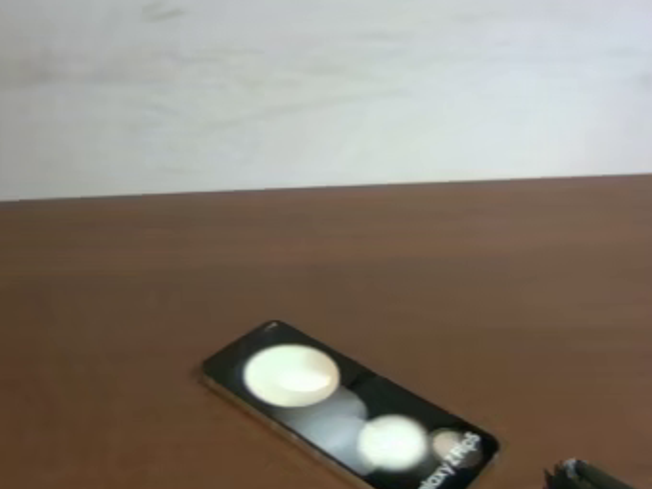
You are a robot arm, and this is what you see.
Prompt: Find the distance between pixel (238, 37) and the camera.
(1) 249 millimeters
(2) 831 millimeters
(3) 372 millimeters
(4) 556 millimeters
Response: 4

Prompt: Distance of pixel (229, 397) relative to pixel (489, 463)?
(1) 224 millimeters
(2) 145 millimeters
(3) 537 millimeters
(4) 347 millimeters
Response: 2

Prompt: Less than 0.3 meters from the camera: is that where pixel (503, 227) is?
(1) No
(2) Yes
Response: 1

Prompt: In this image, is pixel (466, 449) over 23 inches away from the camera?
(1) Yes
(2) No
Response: 2

